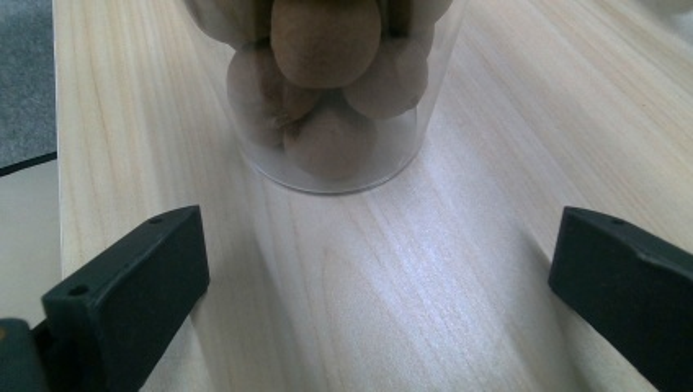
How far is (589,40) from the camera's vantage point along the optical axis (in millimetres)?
167

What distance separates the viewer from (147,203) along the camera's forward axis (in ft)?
0.41

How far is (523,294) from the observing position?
11.0 cm

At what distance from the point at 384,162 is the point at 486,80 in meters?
0.07

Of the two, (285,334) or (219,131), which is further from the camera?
(219,131)

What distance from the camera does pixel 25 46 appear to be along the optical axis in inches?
34.18

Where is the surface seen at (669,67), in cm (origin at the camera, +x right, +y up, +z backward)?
(14.6, 5.8, -15.9)

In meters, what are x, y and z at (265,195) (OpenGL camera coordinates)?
(-0.029, 0.000, -0.127)

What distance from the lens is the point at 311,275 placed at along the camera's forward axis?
11.3 cm

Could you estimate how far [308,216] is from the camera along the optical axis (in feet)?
0.40

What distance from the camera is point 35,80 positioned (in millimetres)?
812

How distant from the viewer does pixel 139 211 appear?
0.12m

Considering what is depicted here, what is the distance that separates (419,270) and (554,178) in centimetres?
6.3

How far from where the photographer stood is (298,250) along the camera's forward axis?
11.7 cm

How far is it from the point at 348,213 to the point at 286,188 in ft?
0.08

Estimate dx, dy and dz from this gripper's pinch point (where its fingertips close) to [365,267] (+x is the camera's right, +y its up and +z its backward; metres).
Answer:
(-0.003, -0.016, -0.002)

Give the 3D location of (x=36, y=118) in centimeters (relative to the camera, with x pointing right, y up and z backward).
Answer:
(-66.3, 16.7, -75.6)

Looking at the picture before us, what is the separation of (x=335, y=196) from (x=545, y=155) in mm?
81

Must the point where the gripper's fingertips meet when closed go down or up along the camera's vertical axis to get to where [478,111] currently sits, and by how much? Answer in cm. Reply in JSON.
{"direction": "up", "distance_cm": 4.1}

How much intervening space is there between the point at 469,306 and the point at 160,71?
0.16 m

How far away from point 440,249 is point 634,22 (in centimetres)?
16.2

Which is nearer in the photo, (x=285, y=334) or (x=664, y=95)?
(x=285, y=334)

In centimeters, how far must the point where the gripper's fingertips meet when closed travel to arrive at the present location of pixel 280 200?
3.5

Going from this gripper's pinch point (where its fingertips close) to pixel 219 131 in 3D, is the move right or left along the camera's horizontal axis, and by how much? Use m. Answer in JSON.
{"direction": "left", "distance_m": 0.059}
